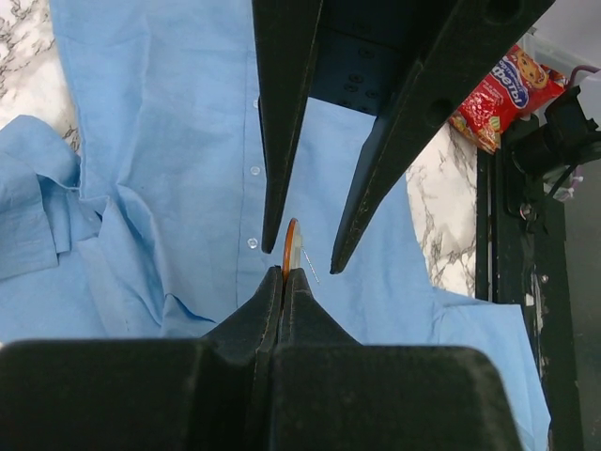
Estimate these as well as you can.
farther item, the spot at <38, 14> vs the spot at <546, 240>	The spot at <546, 240>.
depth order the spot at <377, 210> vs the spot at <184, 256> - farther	The spot at <377, 210>.
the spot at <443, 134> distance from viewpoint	540 mm.
